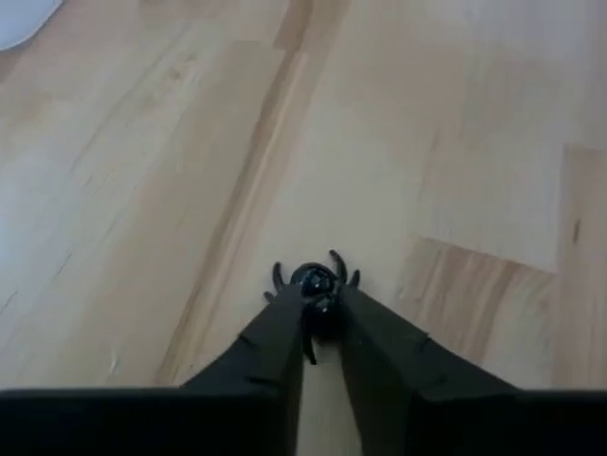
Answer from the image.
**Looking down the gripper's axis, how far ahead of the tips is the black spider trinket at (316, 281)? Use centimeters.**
The black spider trinket at (316, 281) is 0.9 cm ahead.

